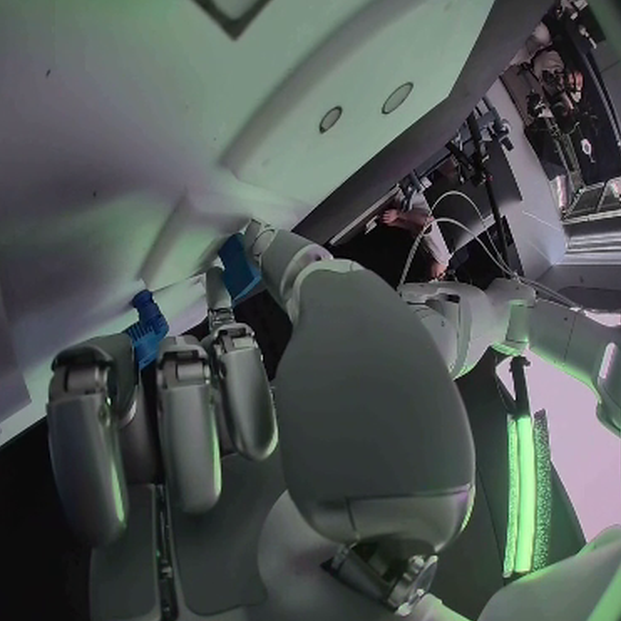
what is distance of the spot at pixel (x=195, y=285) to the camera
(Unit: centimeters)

16.9 centimeters

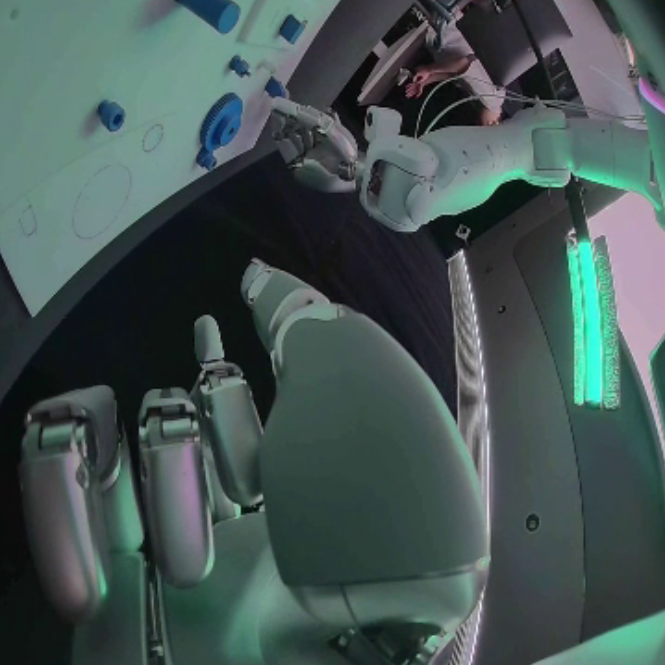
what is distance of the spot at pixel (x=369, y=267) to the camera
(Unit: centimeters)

127.5 centimeters

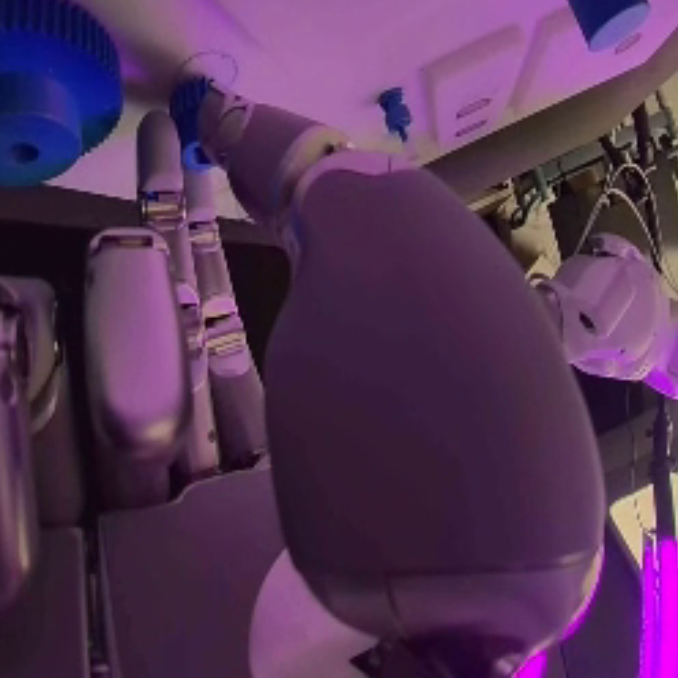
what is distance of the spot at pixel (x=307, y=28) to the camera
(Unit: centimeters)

9.9 centimeters

